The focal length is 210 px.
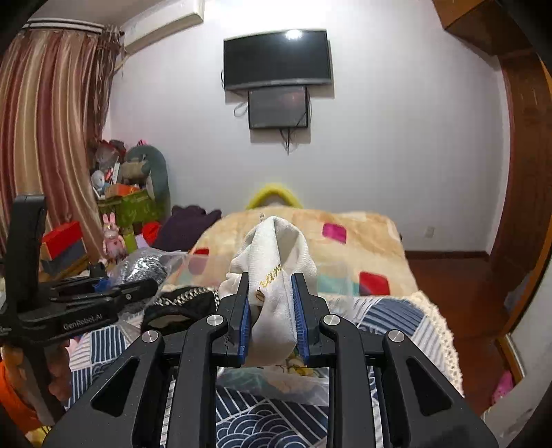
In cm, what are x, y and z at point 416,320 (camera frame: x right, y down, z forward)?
(18.6, 11.7, 20.6)

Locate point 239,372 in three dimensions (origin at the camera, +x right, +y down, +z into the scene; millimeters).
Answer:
(-25, 120, 149)

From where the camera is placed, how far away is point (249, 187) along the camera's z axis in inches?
61.52

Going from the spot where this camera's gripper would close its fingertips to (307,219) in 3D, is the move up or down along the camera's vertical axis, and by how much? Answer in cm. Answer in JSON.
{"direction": "up", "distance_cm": 7.0}

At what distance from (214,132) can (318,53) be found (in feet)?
3.113

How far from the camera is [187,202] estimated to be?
5.612 feet

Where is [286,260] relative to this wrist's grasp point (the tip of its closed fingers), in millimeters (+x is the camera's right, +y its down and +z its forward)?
(9, -17, 5)

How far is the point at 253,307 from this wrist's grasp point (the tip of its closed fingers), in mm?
37

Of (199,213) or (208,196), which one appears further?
(208,196)

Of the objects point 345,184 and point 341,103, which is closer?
point 341,103

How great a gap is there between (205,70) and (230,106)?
393 millimetres

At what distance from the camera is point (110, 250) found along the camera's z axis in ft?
2.862

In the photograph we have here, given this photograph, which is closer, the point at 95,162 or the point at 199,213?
the point at 199,213

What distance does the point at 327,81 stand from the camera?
1095 mm

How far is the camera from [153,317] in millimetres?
163

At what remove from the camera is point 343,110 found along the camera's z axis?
1.209 meters

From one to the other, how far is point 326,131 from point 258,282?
143.2cm

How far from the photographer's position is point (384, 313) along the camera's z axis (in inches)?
9.05

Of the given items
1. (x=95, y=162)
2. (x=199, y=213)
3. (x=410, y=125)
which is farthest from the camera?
(x=95, y=162)

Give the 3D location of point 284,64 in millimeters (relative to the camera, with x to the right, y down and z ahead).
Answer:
(94, -1080, 1096)

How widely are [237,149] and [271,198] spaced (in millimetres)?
441

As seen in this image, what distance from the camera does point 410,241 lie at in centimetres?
147.5

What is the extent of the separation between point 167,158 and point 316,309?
1850 mm

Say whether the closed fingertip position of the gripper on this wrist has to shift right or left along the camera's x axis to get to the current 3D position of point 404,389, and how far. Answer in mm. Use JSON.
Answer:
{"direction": "right", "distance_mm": 38}

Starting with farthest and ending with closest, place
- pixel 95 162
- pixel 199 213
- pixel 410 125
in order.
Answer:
pixel 95 162 > pixel 410 125 > pixel 199 213

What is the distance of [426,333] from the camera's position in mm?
184

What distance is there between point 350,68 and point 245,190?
1.191 meters
